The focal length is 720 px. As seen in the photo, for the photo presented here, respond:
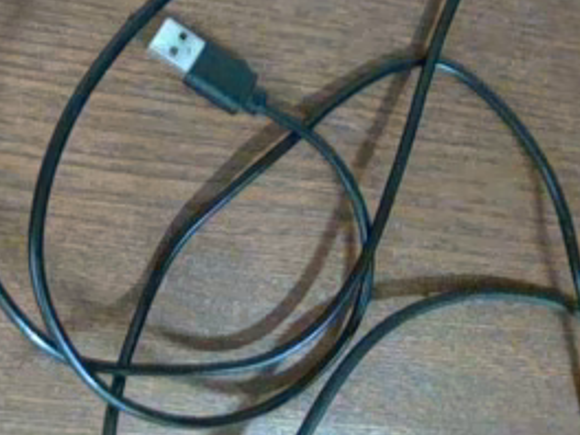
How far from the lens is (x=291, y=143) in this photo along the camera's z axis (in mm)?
210

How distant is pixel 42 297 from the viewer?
7.04 inches

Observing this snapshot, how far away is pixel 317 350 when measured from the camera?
21.6cm

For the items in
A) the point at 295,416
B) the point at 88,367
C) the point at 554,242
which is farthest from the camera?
the point at 554,242

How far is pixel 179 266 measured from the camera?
0.20 meters

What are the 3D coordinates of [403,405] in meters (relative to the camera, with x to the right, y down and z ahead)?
(0.034, 0.058, 0.226)

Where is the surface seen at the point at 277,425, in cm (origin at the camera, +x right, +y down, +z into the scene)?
(-0.4, 6.2, 21.4)

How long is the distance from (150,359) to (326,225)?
6.5 cm

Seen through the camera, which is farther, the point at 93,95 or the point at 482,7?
the point at 482,7

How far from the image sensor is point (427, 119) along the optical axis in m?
0.23

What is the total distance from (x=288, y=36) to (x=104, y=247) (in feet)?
0.27

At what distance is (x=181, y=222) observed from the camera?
203 mm

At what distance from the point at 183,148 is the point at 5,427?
3.67 inches

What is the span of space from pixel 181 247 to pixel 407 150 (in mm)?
73

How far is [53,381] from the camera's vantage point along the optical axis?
192 mm

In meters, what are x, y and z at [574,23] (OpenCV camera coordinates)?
(0.088, -0.061, 0.240)

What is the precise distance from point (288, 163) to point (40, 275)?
78mm

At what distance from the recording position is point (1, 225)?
18.7 centimetres

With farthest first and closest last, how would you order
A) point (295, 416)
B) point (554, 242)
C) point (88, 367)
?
1. point (554, 242)
2. point (295, 416)
3. point (88, 367)

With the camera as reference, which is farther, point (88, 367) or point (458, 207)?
point (458, 207)

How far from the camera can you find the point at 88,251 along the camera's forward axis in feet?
0.64

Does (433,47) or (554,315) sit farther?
(554,315)
